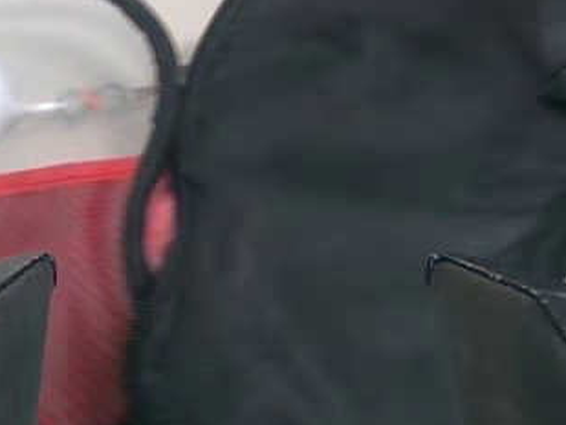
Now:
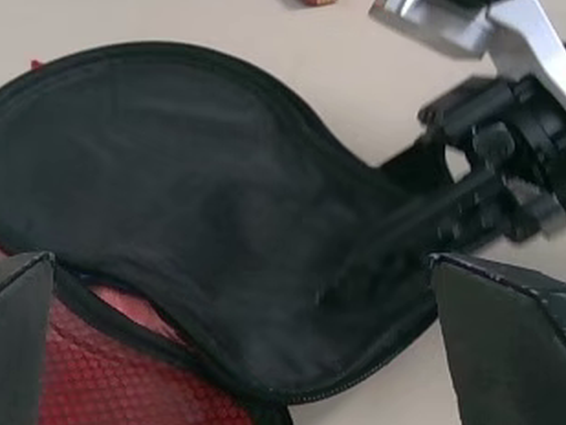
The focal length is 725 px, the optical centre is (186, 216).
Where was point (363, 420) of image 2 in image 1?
out of view
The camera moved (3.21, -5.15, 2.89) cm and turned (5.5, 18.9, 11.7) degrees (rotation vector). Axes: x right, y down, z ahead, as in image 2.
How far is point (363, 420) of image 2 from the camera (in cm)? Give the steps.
Match in image 1: out of view, so can't triangulate
Estimated depth ~ 25.0 cm
